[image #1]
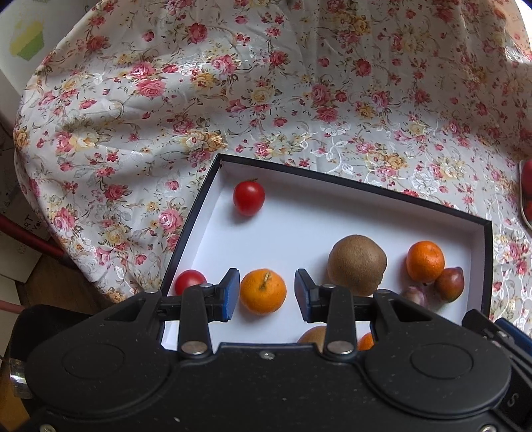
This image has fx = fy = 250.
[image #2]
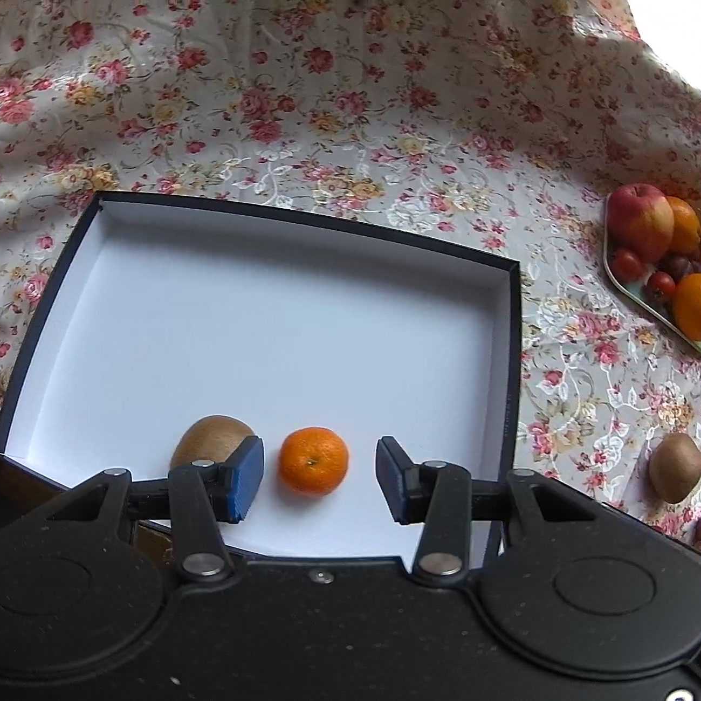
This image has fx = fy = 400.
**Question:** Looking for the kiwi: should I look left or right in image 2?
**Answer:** left

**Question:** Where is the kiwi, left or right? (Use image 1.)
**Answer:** right

